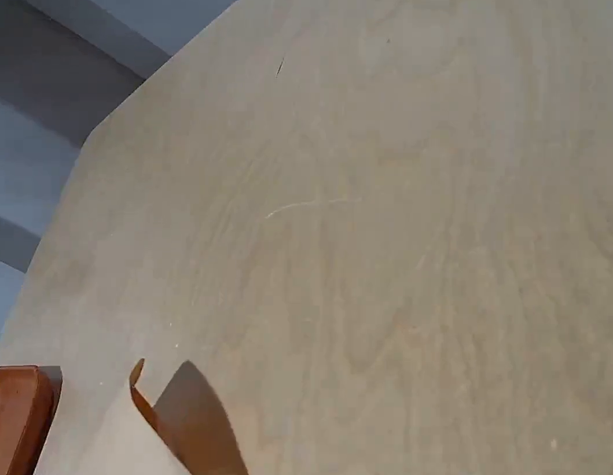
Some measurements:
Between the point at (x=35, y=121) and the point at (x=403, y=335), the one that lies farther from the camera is the point at (x=35, y=121).
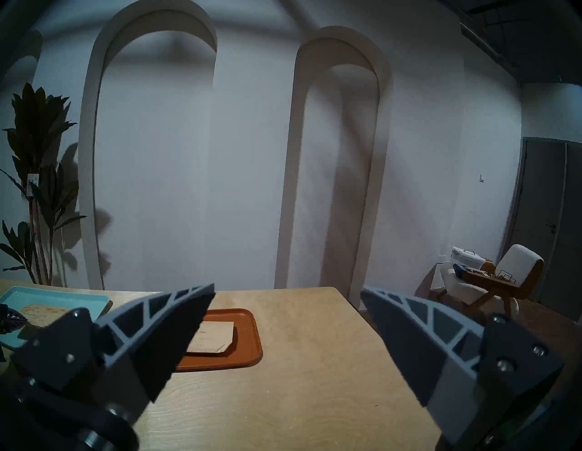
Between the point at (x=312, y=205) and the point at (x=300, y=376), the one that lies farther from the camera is the point at (x=312, y=205).
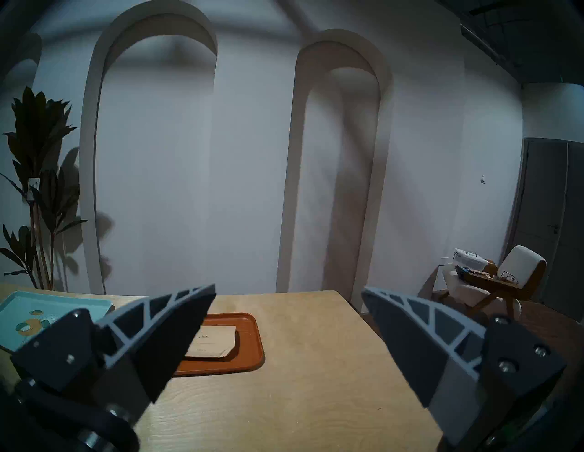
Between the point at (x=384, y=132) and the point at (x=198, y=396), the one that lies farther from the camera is the point at (x=384, y=132).
